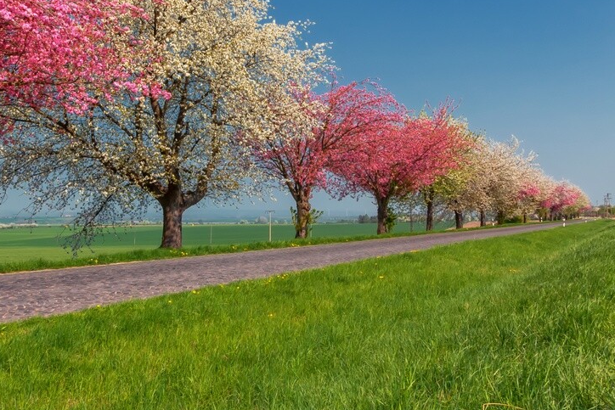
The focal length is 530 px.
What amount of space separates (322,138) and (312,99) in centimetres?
859

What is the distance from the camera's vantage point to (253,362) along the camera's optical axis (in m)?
5.42

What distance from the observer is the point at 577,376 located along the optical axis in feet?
13.3

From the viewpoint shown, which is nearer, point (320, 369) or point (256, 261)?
point (320, 369)

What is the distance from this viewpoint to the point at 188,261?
1920cm

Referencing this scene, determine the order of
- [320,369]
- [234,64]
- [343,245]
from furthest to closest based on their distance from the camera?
[343,245]
[234,64]
[320,369]

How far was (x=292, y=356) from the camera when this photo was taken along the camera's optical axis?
5.47m

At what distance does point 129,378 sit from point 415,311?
15.2 feet

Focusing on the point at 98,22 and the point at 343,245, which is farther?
the point at 343,245

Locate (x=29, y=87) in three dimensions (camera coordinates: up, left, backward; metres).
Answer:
(3.80, 9.06, -16.26)

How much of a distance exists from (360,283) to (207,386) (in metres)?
7.34

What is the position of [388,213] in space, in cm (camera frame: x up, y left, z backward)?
(-45, -726, -5099)

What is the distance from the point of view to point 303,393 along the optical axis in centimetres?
390

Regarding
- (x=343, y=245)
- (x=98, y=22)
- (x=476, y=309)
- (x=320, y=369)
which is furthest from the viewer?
(x=343, y=245)

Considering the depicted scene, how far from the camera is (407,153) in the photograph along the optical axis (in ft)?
152

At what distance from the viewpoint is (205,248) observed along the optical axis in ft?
81.4

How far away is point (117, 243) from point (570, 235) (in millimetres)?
42786

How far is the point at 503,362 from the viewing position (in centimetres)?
447

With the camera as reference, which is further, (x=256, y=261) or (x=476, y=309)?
(x=256, y=261)

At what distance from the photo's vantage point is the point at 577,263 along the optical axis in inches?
537

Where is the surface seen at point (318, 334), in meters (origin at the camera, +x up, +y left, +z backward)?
(-1.45, -0.08, -6.52)

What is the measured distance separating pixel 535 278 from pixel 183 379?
29.5 ft

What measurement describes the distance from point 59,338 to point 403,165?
4243 centimetres
